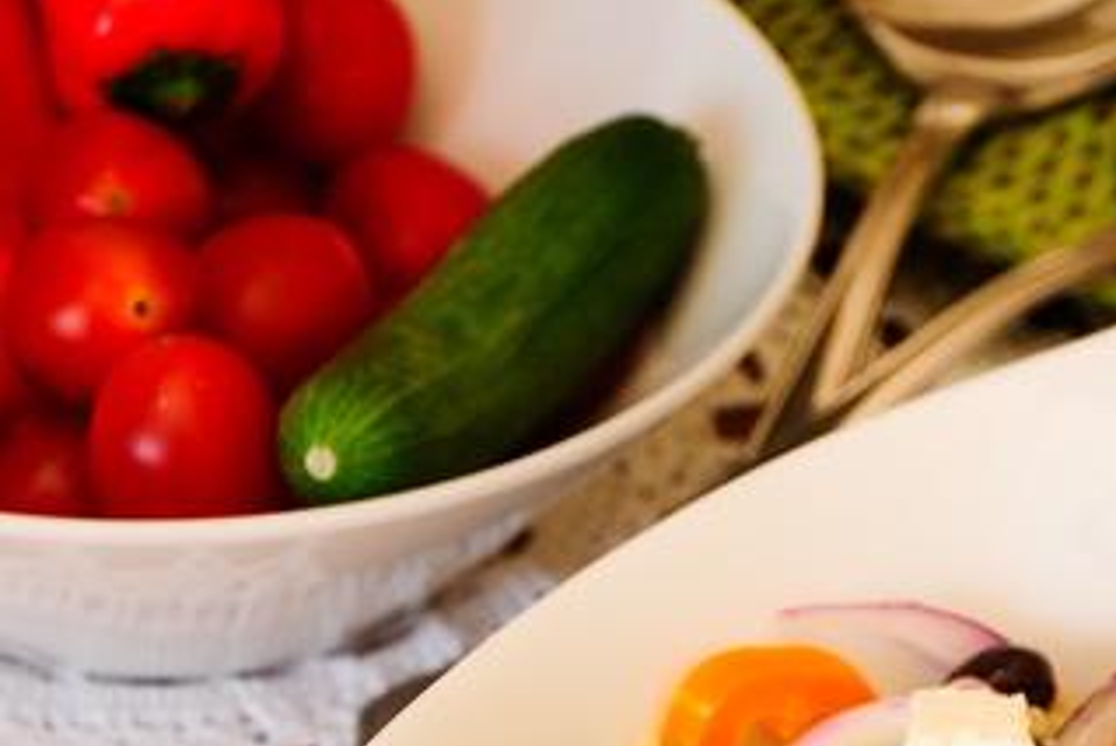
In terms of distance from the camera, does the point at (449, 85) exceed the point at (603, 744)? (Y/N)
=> Y.
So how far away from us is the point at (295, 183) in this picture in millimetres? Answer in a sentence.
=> The range from the camera to the point at (295, 183) is 899mm.
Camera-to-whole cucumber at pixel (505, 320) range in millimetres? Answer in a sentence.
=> The distance between the lens and the whole cucumber at pixel (505, 320) is 821mm.
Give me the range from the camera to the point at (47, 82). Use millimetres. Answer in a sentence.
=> Looking through the camera, the point at (47, 82) is about 870mm away.
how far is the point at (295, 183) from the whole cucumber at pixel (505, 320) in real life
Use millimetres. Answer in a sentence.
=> In the real scene, the whole cucumber at pixel (505, 320) and the point at (295, 183) are separated by 95mm, point to point.
